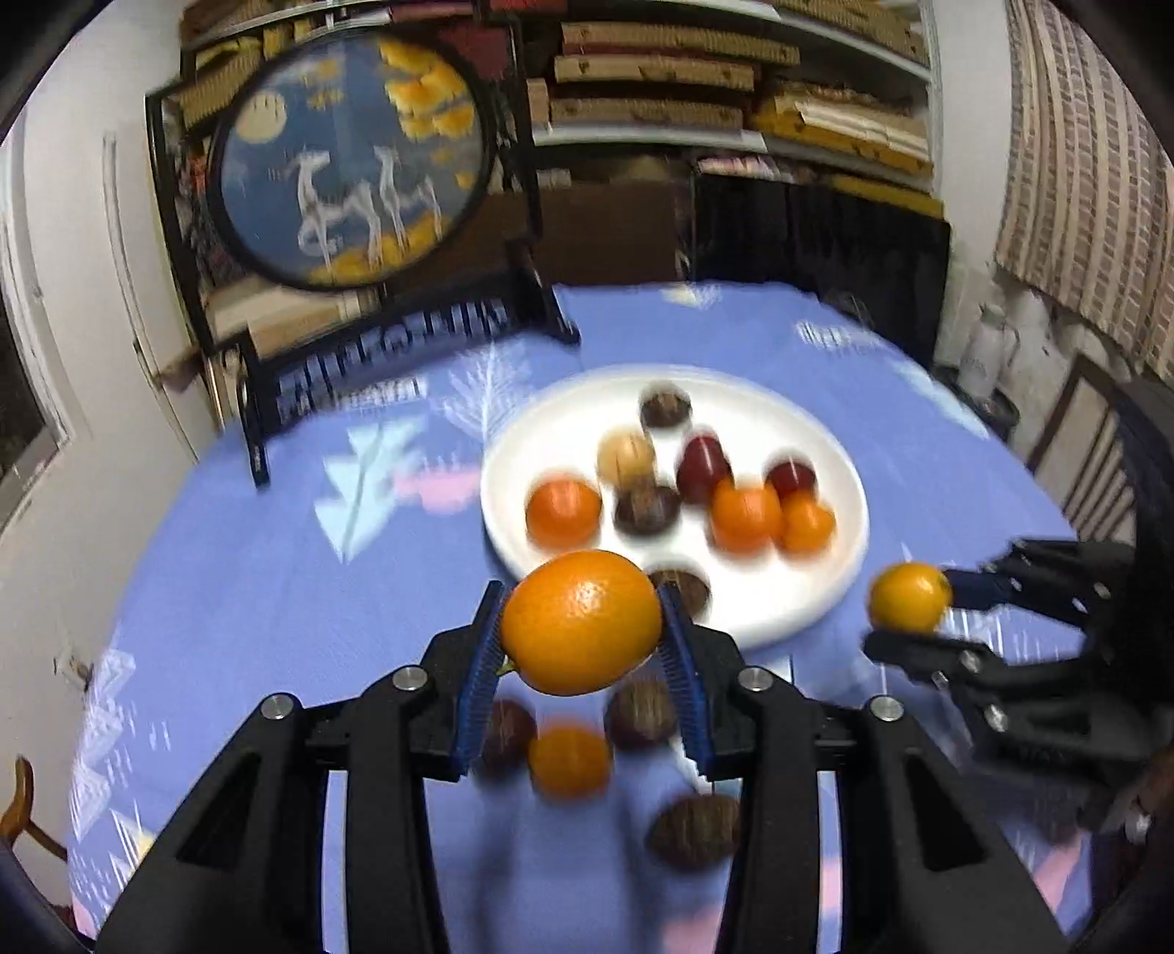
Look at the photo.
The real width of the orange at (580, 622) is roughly 3.9 centimetres.
